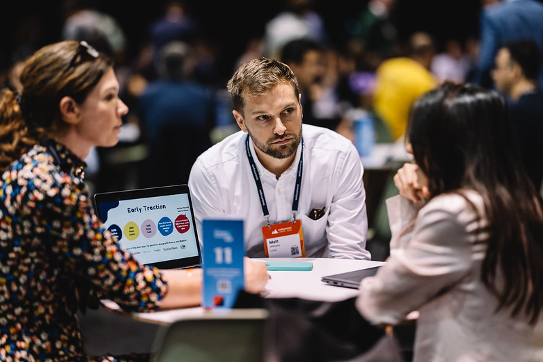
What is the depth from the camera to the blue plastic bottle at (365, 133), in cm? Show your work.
Edge pixels: (362, 109), (366, 157)
Actual span across the view ≈ 36.1 cm
Span in the image = √((366 - 362)² + (157 - 109)²) = 48 px
Focal length ≈ 620 px
Distance = focal length · actual span / span in the image = 620 · 36.1 / 48 = 466.3 cm
